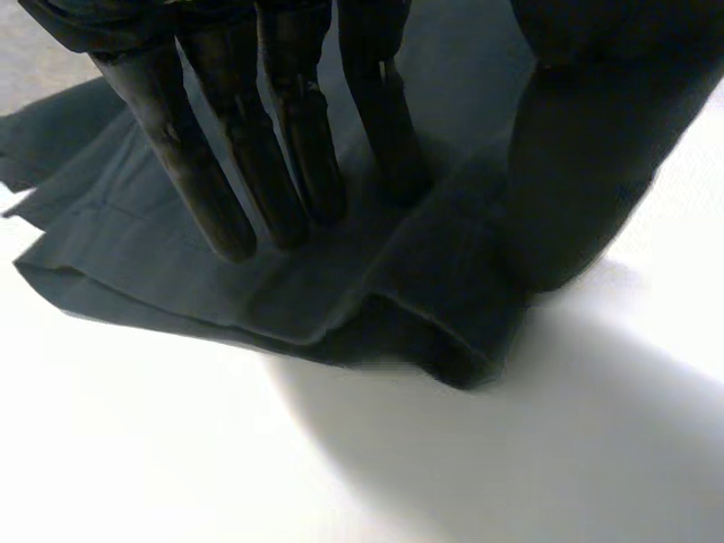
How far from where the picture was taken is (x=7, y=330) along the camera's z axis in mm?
331

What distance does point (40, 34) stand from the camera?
59.5 cm

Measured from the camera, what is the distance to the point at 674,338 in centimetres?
21.0

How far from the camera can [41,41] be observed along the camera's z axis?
1.959 ft

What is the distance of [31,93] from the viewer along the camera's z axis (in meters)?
0.609

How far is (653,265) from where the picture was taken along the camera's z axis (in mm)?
233
